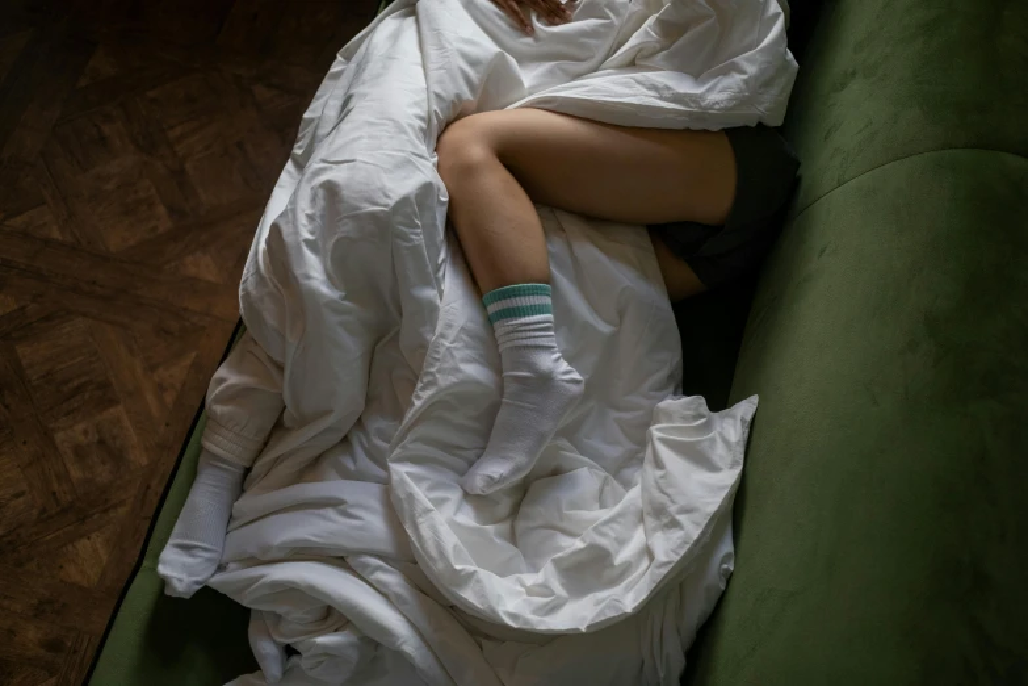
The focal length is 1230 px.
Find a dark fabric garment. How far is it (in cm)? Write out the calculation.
Location: (746, 210)
Edges: (700, 280), (784, 139)
Size in pixels = √((784 − 700)² + (280 − 139)²) = 164 px
True size ≈ 23.2 cm
Distance = focal length × true size / size in pixels = 1230 × 23.2 / 164 = 174.0 cm
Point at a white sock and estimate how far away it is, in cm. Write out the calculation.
Location: (524, 387)
Edges: (508, 484), (537, 284)
Size in pixels = √((537 − 508)² + (484 − 284)²) = 202 px
True size ≈ 26.7 cm
Distance = focal length × true size / size in pixels = 1230 × 26.7 / 202 = 162.6 cm
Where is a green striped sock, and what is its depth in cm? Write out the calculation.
Location: (519, 302)
Edges: (486, 306), (552, 297)
Size in pixels = √((552 − 486)² + (306 − 297)²) = 67 px
True size ≈ 8.9 cm
Distance = focal length × true size / size in pixels = 1230 × 8.9 / 67 = 163.4 cm
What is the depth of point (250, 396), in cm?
164.9
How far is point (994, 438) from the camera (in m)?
1.37
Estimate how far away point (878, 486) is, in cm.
139.6
